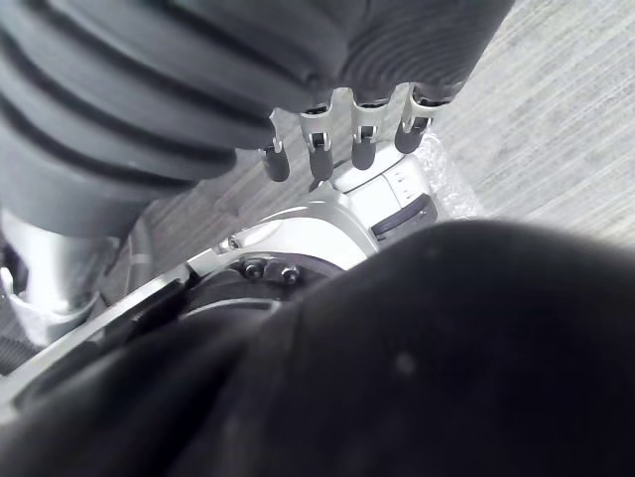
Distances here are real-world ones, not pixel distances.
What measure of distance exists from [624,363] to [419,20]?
7.9 centimetres

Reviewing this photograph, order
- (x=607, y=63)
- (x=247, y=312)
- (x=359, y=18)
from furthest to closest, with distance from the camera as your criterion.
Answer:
(x=607, y=63) → (x=247, y=312) → (x=359, y=18)

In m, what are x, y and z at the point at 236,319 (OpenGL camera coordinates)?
(-0.023, -0.021, -0.092)

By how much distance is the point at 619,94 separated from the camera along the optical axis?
546 millimetres

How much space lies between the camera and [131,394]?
0.202 ft

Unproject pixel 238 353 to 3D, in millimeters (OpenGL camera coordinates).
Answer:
(-19, -27, -79)

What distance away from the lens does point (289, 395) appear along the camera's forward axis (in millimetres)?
67

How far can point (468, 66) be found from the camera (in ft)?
0.276

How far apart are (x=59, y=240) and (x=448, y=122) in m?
0.680

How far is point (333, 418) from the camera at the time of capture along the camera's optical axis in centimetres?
6.1

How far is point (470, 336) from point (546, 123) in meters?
0.722

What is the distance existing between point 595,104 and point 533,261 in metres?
0.735

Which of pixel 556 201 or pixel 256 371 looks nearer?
pixel 256 371

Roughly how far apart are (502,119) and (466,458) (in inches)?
28.04

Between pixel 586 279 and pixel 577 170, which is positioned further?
pixel 577 170

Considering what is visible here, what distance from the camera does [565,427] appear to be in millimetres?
49

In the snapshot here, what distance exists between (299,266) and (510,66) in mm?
684

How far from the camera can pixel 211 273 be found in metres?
0.124

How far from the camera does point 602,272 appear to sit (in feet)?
0.232

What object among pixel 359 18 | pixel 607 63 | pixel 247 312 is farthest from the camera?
pixel 607 63

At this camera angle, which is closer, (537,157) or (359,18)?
(359,18)

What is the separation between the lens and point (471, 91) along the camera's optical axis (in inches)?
23.32

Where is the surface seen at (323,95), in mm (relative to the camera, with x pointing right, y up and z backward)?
(4, 40, -77)
